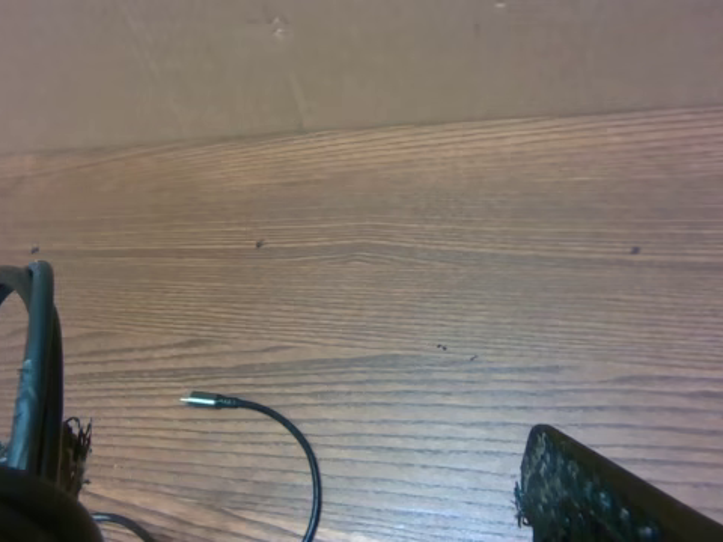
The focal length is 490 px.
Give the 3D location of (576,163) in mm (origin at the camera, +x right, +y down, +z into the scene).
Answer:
(180, -91, 431)

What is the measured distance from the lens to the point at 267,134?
0.532 m

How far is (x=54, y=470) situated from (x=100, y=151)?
0.601m

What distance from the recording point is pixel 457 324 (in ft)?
1.183

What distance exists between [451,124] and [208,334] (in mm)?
305

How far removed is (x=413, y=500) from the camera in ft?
0.971

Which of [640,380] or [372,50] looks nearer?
[640,380]

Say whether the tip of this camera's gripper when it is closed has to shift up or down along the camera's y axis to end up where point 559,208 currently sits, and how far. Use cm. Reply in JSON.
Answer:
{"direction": "up", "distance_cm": 8.4}

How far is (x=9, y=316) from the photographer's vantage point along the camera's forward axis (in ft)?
1.444

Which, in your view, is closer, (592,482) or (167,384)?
(592,482)

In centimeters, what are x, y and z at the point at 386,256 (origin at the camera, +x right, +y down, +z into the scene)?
(1.9, -1.2, 40.6)

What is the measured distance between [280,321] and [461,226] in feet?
0.548

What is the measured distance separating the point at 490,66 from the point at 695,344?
272 millimetres

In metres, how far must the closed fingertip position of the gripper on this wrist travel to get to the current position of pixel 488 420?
0.247

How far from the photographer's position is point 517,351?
0.341 m

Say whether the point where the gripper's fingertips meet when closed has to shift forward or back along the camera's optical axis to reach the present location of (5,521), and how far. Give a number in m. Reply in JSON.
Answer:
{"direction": "back", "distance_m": 0.033}

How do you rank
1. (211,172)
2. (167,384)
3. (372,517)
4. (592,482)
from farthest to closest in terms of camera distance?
(211,172) → (167,384) → (372,517) → (592,482)

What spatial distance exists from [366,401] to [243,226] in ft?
0.696

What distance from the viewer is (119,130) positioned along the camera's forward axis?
0.559 meters

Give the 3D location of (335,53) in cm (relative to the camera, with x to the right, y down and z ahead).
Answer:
(-2.5, -20.2, 45.2)

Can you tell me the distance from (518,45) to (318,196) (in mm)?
215

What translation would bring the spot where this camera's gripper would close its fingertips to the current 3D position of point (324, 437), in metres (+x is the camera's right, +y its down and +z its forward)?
(-0.016, 0.077, 0.232)

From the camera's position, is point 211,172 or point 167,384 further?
point 211,172

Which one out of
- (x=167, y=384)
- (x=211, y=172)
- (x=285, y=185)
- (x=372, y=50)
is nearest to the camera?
(x=167, y=384)

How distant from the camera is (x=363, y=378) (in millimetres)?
347

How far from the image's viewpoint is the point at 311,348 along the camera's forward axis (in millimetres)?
368

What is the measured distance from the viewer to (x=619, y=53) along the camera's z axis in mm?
421
